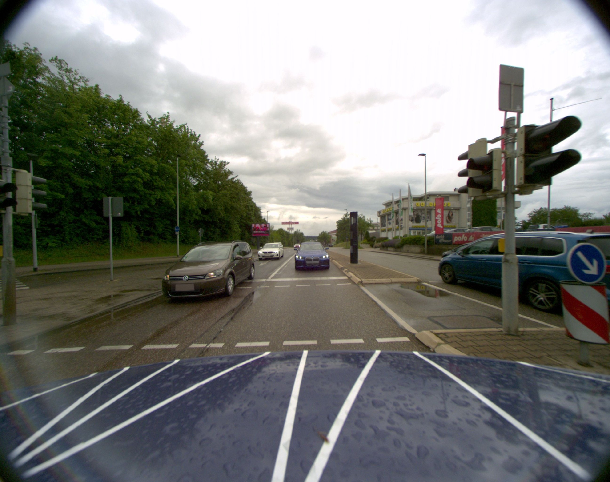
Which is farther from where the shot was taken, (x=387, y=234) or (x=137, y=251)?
(x=387, y=234)

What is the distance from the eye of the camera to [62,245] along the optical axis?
17.3 m

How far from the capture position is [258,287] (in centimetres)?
777

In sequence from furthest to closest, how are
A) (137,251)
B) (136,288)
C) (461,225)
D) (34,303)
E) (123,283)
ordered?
(461,225)
(137,251)
(123,283)
(136,288)
(34,303)

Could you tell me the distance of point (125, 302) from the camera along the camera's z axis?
19.8ft

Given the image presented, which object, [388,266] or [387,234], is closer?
[388,266]

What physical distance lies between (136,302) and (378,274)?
8456mm

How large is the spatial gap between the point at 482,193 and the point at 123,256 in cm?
2675

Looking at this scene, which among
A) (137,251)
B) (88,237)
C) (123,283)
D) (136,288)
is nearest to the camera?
(136,288)

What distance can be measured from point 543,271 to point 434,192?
52.4 m

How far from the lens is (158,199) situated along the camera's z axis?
25159 mm

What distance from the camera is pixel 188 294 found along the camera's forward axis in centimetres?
534

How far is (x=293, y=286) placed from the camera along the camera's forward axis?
7.83 metres

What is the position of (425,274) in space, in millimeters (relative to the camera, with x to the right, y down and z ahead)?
(5680, 1462, 10210)

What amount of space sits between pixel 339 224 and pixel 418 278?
45.2 m

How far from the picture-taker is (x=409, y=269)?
11.7 metres

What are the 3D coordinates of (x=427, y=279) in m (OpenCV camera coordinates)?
(4.88, 1.47, 8.65)

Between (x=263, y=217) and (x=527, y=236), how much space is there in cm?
5510

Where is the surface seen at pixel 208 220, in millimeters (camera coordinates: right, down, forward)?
(-16068, -3804, 35304)

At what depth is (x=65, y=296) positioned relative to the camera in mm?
6605

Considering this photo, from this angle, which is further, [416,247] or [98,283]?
[416,247]

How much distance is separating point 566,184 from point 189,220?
37420 mm

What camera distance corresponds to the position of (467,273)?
622 cm
